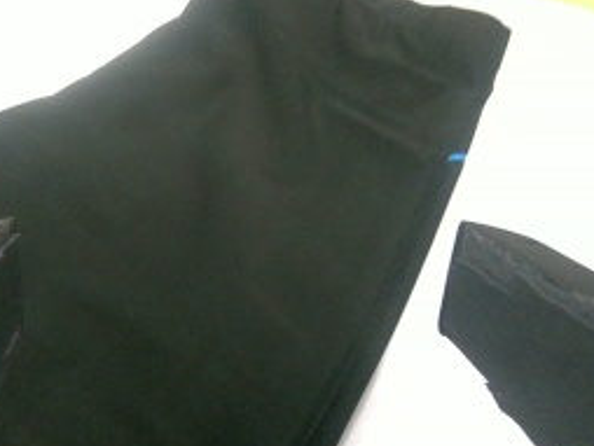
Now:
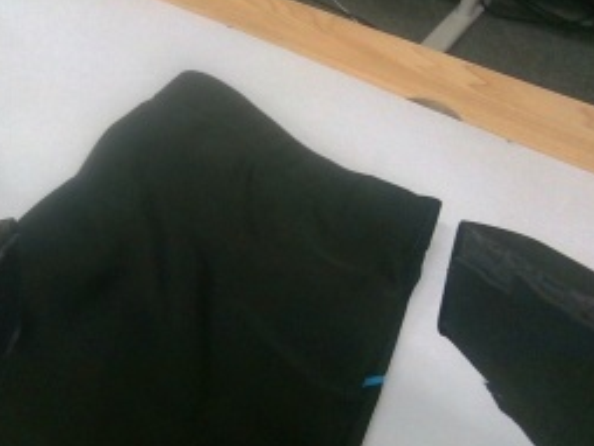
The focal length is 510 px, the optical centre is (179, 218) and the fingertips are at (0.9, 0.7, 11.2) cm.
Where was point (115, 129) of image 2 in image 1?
out of view
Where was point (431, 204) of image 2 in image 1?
[502, 30]
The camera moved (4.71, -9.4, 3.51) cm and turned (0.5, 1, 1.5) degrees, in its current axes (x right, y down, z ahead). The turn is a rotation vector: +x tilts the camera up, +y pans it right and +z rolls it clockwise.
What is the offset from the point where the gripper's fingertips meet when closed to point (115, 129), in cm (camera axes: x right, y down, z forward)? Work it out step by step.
In image 1: out of view, so can't triangulate
Depth ≈ 29.7 cm
Right of the camera = (x − centre x) × depth / focal length = (115 − 179) × 29.7 / 510 = -3.7 cm
Down from the camera = (y − centre y) × depth / focal length = (129 − 218) × 29.7 / 510 = -5.2 cm
From the fingertips = (right, down, depth) − fingertips = (-3.7, -5.2, 29.7) − (0.9, 0.7, 11.2) = (-4.6, -5.9, 18.5) cm
Between the fingers? no
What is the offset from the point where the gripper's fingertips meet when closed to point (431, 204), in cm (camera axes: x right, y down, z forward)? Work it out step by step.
In image 1: (502, 30)
Lens distortion: small
Corrected for the turn = (502, 30) rotated by (-0.5, -1, -1.5) degrees = (484, 29)
Disparity in y = 29 − 204 = -175 px
Pixels from centre = 29 − 218 = -189 px
Depth = (focal length × move down − pixels from centre × move ahead) / disparity = (510 × (-9.4) − (-189) × 3.51) / (-175) = (-4794 − (-663.39)) / (-175) = -4130.61 / (-175) = 23.6 cm
Right of the camera = (x − centre x) × depth / focal length = (431 − 179) × 23.6 / 510 = 11.7 cm
Down from the camera = (y − centre y) × depth / focal length = (204 − 218) × 23.6 / 510 = -0.6 cm
From the fingertips = (right, down, depth) − fingertips = (11.7, -0.6, 23.6) − (0.9, 0.7, 11.2) = (10.8, -1.3, 12.4) cm
Between the fingers? no
